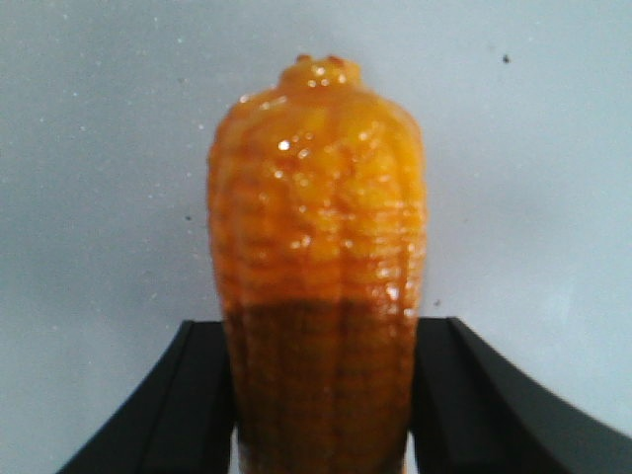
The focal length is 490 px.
Input: Which sits further from the lens, the corn at [318, 268] or the spot at pixel [557, 133]? Answer in a sentence.
Output: Between the spot at pixel [557, 133] and the corn at [318, 268], the more distant from the lens is the spot at pixel [557, 133].
Input: Tell me how far into the scene the spot at pixel [597, 416] sits, measured from the camera. (Unit: m) No need to be exact. Answer in a sentence.
Output: The distance from the camera to the spot at pixel [597, 416] is 0.15 m.
Input: Tell me the distance from the camera to the spot at pixel [610, 46]. (Unit: m) No need to be exact. Answer in a sentence.
Output: The distance from the camera to the spot at pixel [610, 46] comes out to 0.13 m.
Input: Does the spot at pixel [175, 190] appear closer to the camera than the spot at pixel [264, 152] in this picture? Reply YES or NO.
Output: NO
